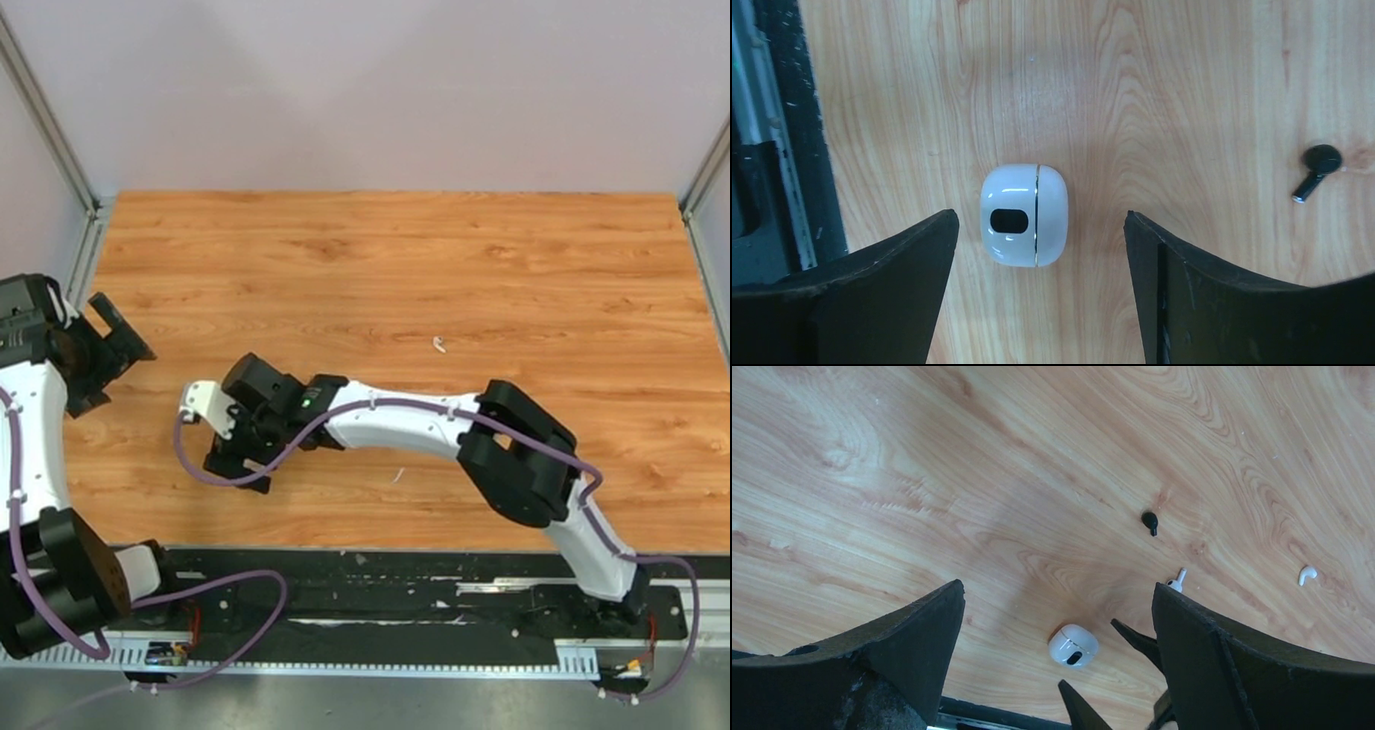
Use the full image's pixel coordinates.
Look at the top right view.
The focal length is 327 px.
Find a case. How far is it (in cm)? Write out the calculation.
Location: (1024, 214)
Endpoints: (1024, 164), (1024, 266)
Size in pixels = 266 - 164 = 102 px
Actual size ≈ 5.2 cm
Depth = focal length * actual size / size in pixels = 327 * 5.2 / 102 = 16.7 cm
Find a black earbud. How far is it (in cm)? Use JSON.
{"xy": [1316, 171], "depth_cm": 16.8}
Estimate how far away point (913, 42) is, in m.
0.172
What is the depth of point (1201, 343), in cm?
6.9
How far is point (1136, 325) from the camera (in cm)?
19.1
